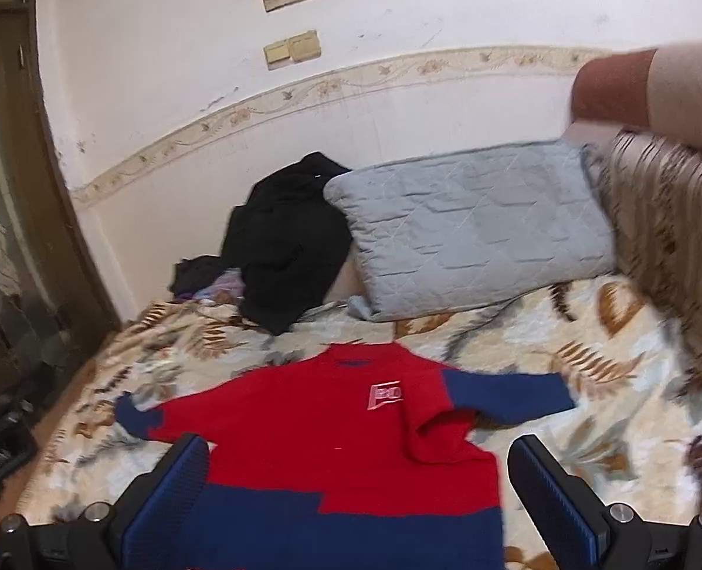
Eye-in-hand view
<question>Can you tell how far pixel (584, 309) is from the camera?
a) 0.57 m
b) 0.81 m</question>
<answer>a</answer>
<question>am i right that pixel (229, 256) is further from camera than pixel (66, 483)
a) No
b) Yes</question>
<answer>b</answer>
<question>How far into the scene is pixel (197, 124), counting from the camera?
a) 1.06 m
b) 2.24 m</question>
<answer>a</answer>
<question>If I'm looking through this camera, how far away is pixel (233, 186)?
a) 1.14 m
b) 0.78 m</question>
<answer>a</answer>
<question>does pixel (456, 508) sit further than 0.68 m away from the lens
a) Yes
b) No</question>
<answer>b</answer>
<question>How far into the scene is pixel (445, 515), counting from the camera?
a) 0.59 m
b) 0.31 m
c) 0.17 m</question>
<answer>b</answer>
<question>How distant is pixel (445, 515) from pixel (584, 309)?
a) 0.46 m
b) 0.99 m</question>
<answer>a</answer>
